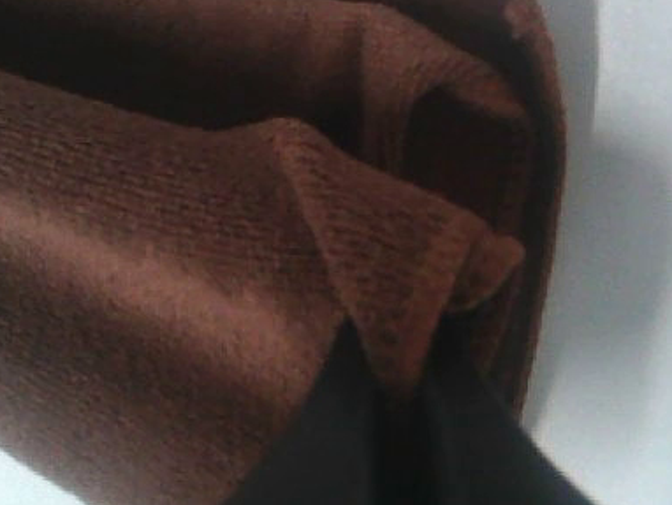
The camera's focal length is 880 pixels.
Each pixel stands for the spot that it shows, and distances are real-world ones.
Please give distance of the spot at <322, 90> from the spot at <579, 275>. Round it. Looks like 5 cm.
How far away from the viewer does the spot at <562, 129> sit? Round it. The depth is 14 cm.
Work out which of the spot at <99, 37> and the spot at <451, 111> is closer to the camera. It looks like the spot at <451, 111> is nearer.
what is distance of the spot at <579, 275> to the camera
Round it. Close to 15 cm.
